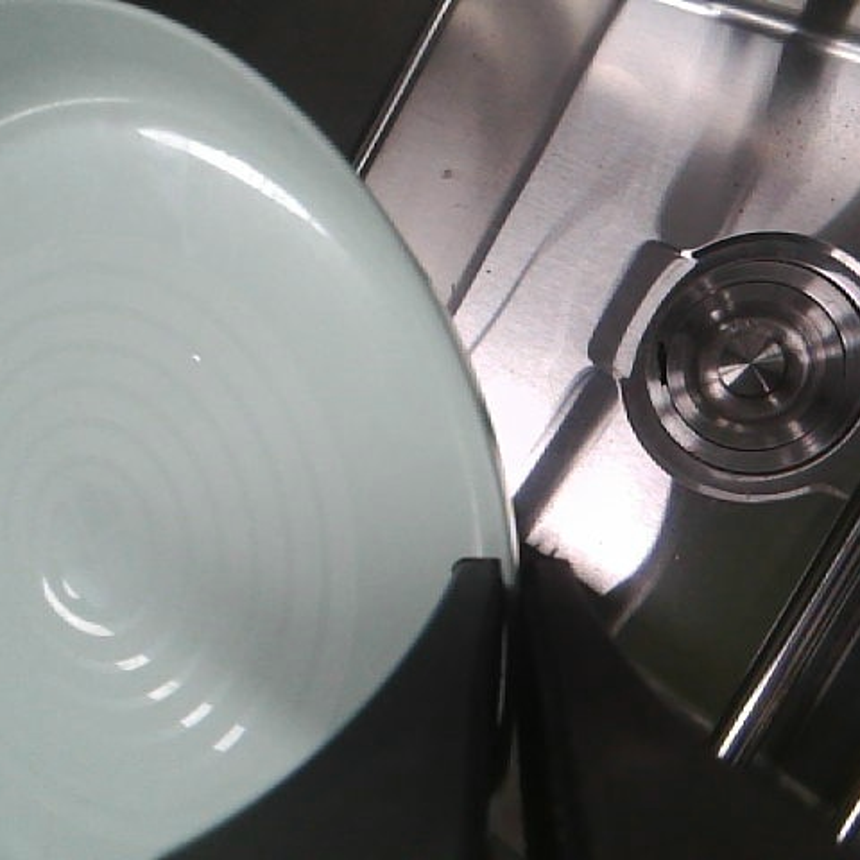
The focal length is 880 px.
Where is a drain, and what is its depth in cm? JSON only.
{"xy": [760, 357], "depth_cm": 44.5}
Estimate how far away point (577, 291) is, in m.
0.49
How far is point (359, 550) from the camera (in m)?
0.14
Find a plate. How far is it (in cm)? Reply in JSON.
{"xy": [219, 464], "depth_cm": 15.4}
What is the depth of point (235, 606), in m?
0.15
